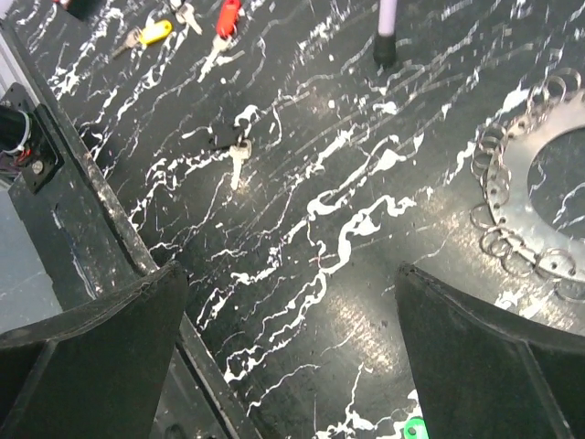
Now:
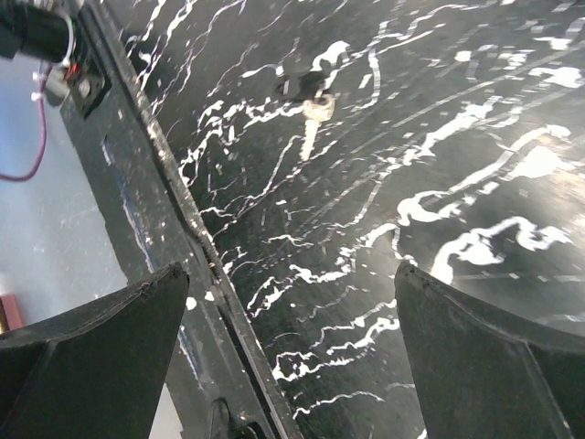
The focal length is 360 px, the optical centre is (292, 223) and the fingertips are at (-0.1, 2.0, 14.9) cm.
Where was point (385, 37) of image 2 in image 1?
[281, 99]
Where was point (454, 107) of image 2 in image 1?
[332, 134]
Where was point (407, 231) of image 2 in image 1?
[315, 224]
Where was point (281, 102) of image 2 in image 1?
[213, 151]
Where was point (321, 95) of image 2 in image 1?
[241, 141]
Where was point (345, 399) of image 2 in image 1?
[290, 377]
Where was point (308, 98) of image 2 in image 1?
[232, 145]
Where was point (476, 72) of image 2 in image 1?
[339, 112]
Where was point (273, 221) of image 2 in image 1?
[214, 242]
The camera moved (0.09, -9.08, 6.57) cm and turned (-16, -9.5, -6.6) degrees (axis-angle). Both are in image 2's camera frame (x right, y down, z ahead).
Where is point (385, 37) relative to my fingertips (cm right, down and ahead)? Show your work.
Match in image 1: (281, 99)
Lens distortion: small
Corrected for the turn = (281, 99) rotated by (16, 9.5, 6.6) degrees = (368, -29)
Disparity in y = -29 - 37 = -66 px
Pixels from centre = -29 - 223 = -252 px
Depth = (focal length × move down - pixels from centre × move ahead) / disparity = (360 × (-9.08) - (-252) × 6.57) / (-66) = (-3268.8 - (-1655.64)) / (-66) = -1613.16 / (-66) = 24.4 cm
Right of the camera = (x - centre x) × depth / focal length = (385 - 292) × 24.4 / 360 = 6.3 cm
Down from the camera = (y - centre y) × depth / focal length = (37 - 223) × 24.4 / 360 = -12.6 cm
Offset = (right, down, depth) - fingertips = (6.3, -12.6, 24.4) - (-0.1, 2.0, 14.9) = (6.4, -14.6, 9.5) cm
Would closing now pinch that exact spot? no
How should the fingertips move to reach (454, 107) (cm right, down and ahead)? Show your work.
Match in image 1: (332, 134)
Lens distortion: small
Corrected for the turn = (332, 134) rotated by (16, 9.5, 6.6) degrees = (421, 20)
Disparity in y = 20 - 107 = -87 px
Pixels from centre = 20 - 223 = -203 px
Depth = (focal length × move down - pixels from centre × move ahead) / disparity = (360 × (-9.08) - (-203) × 6.57) / (-87) = (-3268.8 - (-1333.71)) / (-87) = -1935.09 / (-87) = 22.2 cm
Right of the camera = (x - centre x) × depth / focal length = (454 - 292) × 22.2 / 360 = 10.0 cm
Down from the camera = (y - centre y) × depth / focal length = (107 - 223) × 22.2 / 360 = -7.2 cm
Offset = (right, down, depth) - fingertips = (10.0, -7.2, 22.2) - (-0.1, 2.0, 14.9) = (10.1, -9.2, 7.3) cm
Would closing now pinch that exact spot? no
